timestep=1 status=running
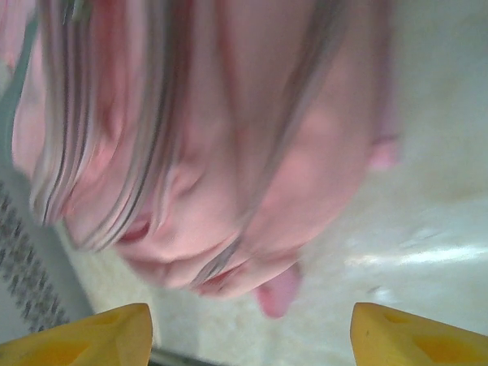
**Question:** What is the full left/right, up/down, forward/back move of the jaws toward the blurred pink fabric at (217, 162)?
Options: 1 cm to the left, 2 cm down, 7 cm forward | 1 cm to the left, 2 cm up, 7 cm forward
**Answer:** 1 cm to the left, 2 cm up, 7 cm forward

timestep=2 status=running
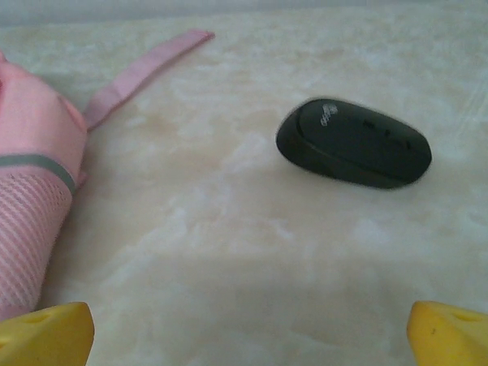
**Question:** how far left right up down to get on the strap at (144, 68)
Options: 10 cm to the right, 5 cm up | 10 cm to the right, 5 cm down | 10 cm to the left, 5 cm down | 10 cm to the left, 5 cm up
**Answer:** 10 cm to the left, 5 cm up

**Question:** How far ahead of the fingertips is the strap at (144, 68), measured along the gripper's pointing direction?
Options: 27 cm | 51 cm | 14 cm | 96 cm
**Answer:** 27 cm

